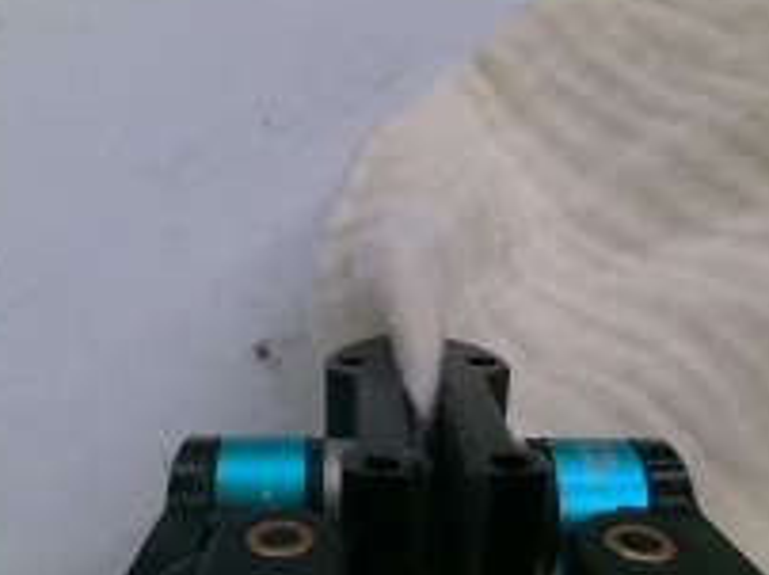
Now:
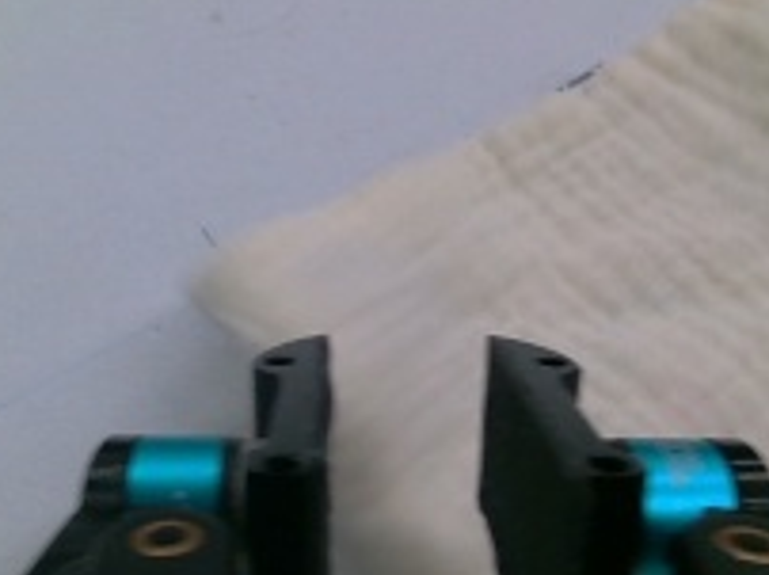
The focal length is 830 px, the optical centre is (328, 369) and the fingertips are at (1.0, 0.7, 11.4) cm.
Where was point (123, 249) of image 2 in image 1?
out of view
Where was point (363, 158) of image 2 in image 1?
[155, 156]
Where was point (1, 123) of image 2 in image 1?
out of view
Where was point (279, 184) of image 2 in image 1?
[66, 197]
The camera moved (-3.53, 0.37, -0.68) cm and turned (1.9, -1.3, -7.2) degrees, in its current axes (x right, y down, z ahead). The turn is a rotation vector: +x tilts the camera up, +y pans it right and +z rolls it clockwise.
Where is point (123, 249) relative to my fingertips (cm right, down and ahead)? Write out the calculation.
Match in image 1: out of view, so can't triangulate
Estimated depth ≈ 16.6 cm
Right of the camera = (x − centre x) × depth / focal length = (123 − 328) × 16.6 / 830 = -4.1 cm
Down from the camera = (y − centre y) × depth / focal length = (249 − 369) × 16.6 / 830 = -2.4 cm
From the fingertips = (right, down, depth) − fingertips = (-4.1, -2.4, 16.6) − (1.0, 0.7, 11.4) = (-5.1, -3.1, 5.2) cm
If I closed now, would that point be between the fingertips? no
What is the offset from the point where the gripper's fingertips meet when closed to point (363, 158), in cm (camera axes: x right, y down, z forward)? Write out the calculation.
Match in image 1: (155, 156)
Lens distortion: small
Corrected for the turn = (155, 156) rotated by (-1.9, 1.3, 7.2) degrees = (202, 167)
Parallax in x = 202 − 363 = -161 px
Pixels from centre = 202 − 328 = -126 px
Depth = (focal length × move right − pixels from centre × move ahead) / parallax = (830 × (-3.53) − (-126) × (-0.68)) / (-161) = (-2929.9 − 85.68) / (-161) = -3015.58 / (-161) = 18.7 cm
Right of the camera = (x − centre x) × depth / focal length = (363 − 328) × 18.7 / 830 = 0.8 cm
Down from the camera = (y − centre y) × depth / focal length = (158 − 369) × 18.7 / 830 = -4.8 cm
From the fingertips = (right, down, depth) − fingertips = (0.8, -4.8, 18.7) − (1.0, 0.7, 11.4) = (-0.2, -5.5, 7.3) cm
If I closed now, would that point be between the fingertips? no
